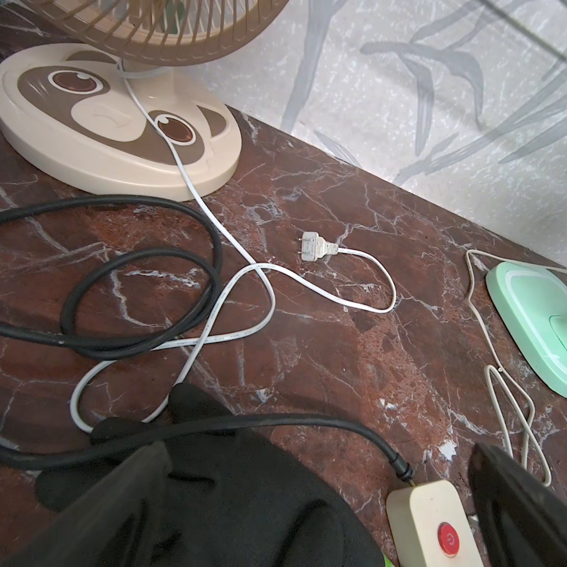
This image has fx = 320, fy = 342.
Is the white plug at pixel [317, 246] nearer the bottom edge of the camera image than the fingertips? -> No.
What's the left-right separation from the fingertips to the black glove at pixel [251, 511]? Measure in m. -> 0.039 meters to the left to line up with the black glove at pixel [251, 511].
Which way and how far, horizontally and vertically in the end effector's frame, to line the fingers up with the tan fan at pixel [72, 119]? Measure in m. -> The in-plane displacement from the gripper axis to the tan fan at pixel [72, 119] amounts to 0.212 meters to the left and 0.081 meters up.
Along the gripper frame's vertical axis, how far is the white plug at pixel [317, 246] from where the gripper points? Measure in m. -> The TCP, moving up or down in gripper coordinates to center on the white plug at pixel [317, 246], needs to go 0.030 meters down.
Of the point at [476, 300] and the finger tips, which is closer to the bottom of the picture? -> The finger tips are closer to the bottom edge than the point at [476, 300].
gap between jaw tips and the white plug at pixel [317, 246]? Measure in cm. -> Distance is 24.8 centimeters.
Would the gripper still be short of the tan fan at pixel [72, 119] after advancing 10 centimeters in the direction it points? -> Yes
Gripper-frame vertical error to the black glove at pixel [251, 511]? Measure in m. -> The TCP, moving up or down in gripper coordinates to center on the black glove at pixel [251, 511], needs to go 0.109 meters down.
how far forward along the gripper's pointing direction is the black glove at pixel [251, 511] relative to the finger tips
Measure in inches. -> 1.9 inches along the approach axis.
